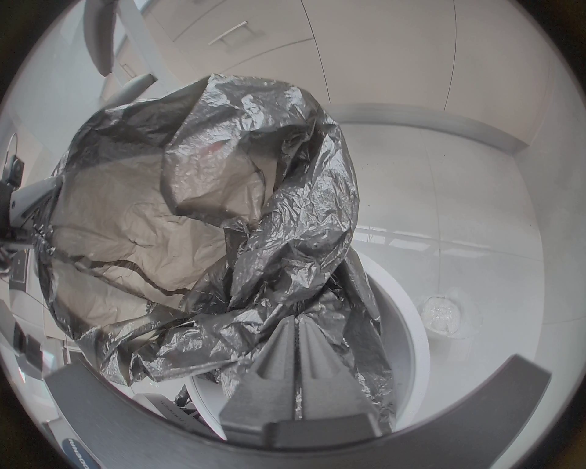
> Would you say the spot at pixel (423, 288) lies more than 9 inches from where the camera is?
Yep
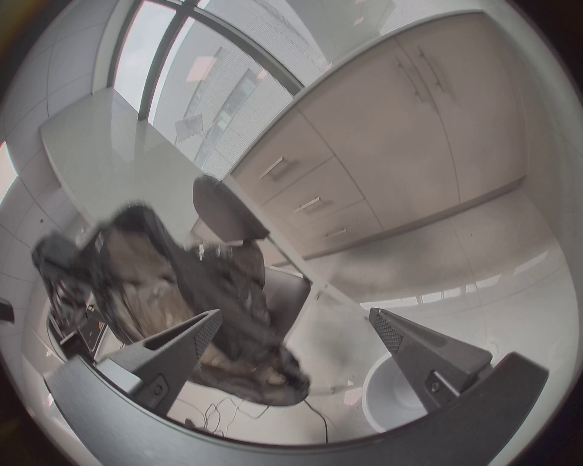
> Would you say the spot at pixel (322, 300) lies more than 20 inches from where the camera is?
Yep
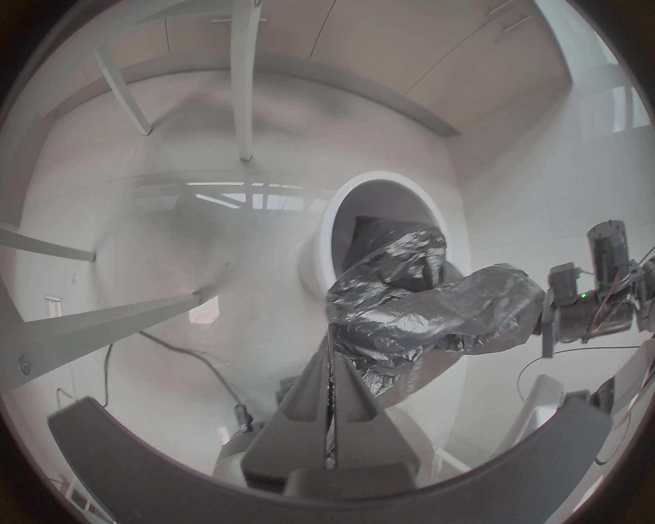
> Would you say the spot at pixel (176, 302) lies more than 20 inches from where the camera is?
Nope
